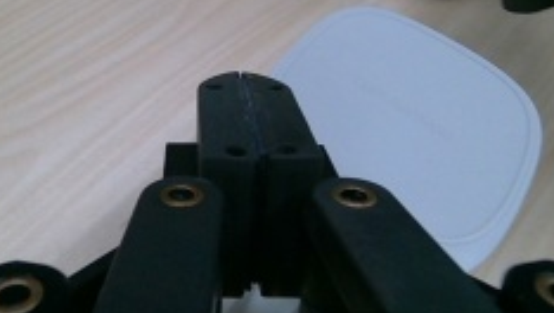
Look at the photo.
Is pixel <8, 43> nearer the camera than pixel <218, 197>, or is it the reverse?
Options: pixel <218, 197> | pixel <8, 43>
pixel <218, 197>
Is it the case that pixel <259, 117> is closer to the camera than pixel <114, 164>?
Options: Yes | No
Yes
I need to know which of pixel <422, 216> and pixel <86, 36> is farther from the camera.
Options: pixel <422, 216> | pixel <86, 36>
pixel <86, 36>
